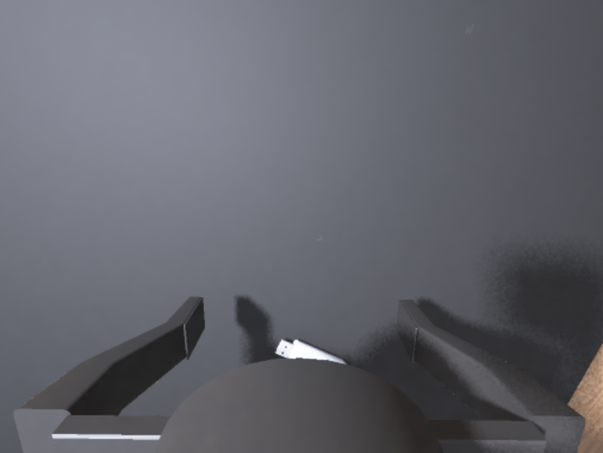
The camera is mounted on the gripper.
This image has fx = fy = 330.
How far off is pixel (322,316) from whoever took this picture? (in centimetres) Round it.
17 cm.

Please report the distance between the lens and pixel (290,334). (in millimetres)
170 mm.

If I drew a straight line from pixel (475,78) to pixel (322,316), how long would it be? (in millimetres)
130 mm.

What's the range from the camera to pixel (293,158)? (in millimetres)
150 mm.

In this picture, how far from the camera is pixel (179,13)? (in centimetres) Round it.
14 cm.

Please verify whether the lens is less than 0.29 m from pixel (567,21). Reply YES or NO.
YES.

